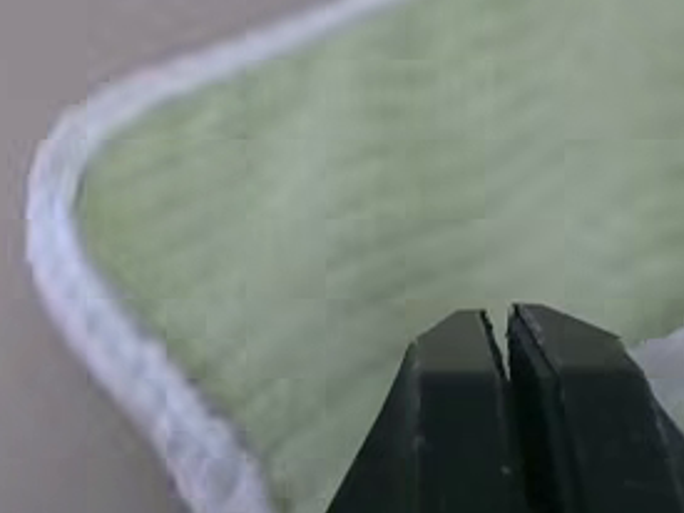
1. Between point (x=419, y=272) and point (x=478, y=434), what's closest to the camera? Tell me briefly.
Point (x=478, y=434).
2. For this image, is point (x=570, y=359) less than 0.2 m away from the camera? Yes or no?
Yes.
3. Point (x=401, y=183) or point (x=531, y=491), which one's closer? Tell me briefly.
Closer: point (x=531, y=491)
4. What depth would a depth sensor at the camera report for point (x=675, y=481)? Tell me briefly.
Depth: 0.06 m.
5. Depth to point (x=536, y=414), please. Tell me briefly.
Point (x=536, y=414) sits about 0.07 m away.
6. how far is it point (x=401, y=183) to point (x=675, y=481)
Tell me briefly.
The distance is about 0.08 m.
